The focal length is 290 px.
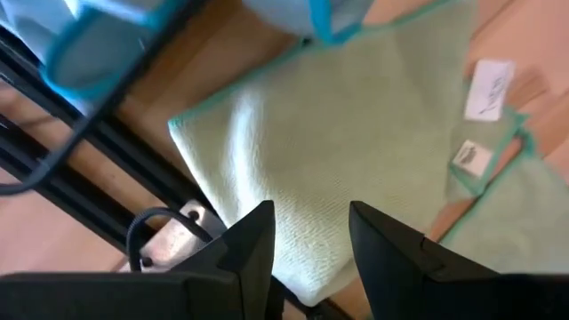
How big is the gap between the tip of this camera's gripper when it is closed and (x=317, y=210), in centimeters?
6.0

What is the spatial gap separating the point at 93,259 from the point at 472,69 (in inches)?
14.02

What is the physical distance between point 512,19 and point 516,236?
206 millimetres

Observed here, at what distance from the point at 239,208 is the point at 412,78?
0.162 meters

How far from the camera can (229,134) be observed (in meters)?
0.186

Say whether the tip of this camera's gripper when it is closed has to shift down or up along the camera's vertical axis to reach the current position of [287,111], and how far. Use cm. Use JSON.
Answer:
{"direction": "up", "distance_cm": 5.3}

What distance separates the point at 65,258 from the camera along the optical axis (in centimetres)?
23.7

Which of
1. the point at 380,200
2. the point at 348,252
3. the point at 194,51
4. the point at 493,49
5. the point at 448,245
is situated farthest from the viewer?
the point at 448,245

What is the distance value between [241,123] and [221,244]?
0.122 metres

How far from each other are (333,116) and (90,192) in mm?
194

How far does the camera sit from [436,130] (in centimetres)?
22.1

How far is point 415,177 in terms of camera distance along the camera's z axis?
21.4 centimetres

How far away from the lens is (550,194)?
0.283m

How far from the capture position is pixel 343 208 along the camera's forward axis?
6.70 inches

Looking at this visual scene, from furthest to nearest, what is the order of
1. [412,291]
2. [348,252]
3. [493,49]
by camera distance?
1. [493,49]
2. [348,252]
3. [412,291]

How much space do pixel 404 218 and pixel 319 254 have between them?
7.0cm

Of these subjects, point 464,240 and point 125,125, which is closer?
point 125,125

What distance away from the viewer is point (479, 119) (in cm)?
25.0

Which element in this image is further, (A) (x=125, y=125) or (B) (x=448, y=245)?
(B) (x=448, y=245)

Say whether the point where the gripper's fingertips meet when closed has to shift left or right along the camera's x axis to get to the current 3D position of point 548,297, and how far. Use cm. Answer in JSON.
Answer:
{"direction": "right", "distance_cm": 2.2}

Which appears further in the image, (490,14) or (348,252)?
(490,14)

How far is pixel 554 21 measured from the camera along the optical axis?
24.0 cm

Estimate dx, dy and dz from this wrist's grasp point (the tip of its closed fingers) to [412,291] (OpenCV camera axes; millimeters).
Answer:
(18, 9, -47)

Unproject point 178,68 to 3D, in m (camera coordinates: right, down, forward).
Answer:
(-0.082, -0.071, 0.216)

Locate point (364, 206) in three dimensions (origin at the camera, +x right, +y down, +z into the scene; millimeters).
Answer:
(27, 15, 99)

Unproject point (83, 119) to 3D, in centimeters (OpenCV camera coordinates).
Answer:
(-14.3, -3.0, 20.0)

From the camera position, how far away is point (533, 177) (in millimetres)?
276
